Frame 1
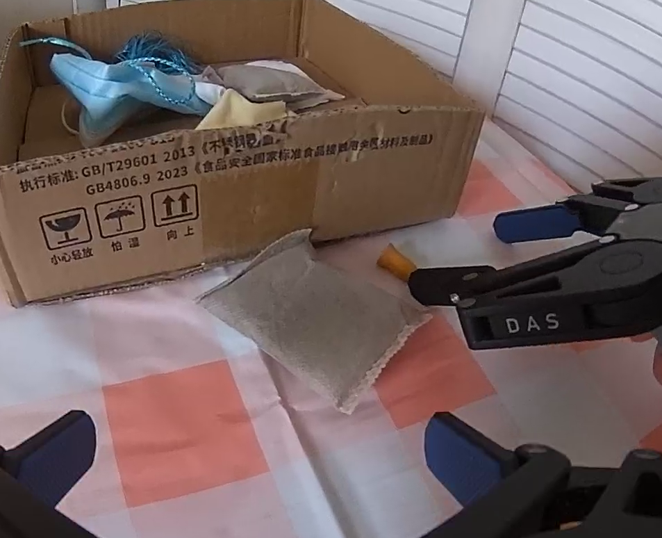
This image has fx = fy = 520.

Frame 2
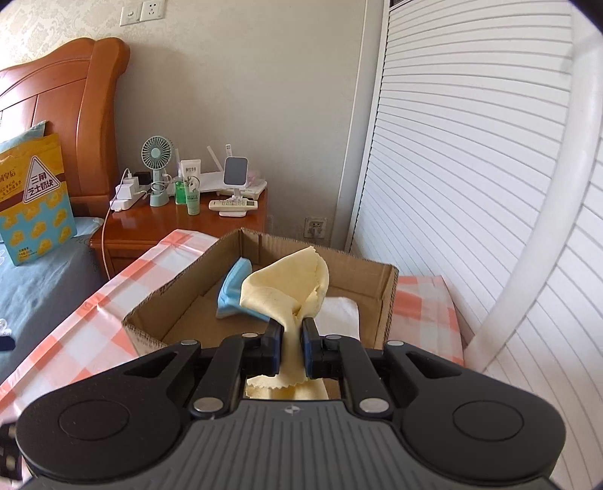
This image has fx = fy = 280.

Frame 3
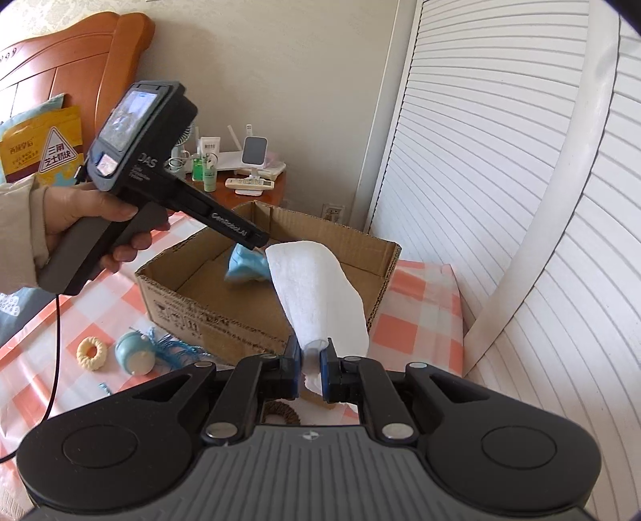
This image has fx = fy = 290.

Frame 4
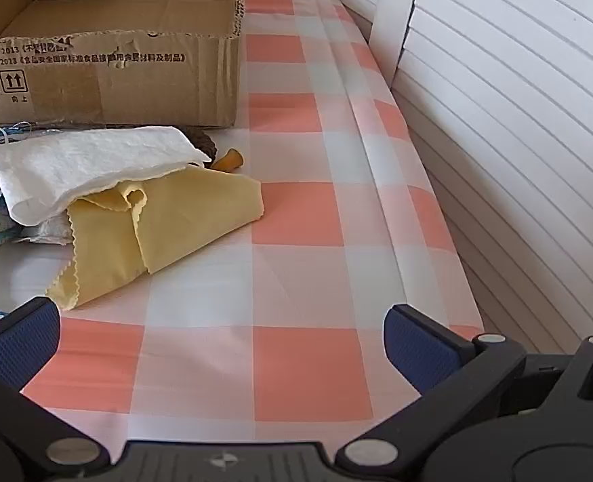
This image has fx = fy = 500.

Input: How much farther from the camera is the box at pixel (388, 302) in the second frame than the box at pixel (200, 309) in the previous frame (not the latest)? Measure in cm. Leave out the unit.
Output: 5.4
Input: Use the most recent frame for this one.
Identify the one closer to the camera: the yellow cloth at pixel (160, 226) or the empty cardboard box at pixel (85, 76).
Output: yellow cloth
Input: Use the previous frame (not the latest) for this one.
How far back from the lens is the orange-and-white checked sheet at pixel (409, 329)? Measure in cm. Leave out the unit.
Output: 39.2
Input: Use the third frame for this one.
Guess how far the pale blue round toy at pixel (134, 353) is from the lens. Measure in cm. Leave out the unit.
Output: 26.1
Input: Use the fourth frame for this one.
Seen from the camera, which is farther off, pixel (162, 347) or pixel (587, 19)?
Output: pixel (587, 19)
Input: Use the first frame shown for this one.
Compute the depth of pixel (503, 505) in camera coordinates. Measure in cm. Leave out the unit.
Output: 7.5
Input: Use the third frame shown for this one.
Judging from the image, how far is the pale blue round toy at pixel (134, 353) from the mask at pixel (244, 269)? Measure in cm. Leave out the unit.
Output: 17.2
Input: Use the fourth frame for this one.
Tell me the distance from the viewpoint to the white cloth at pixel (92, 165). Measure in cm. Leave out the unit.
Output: 26.1
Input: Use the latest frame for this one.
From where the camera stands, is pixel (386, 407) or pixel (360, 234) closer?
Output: pixel (386, 407)
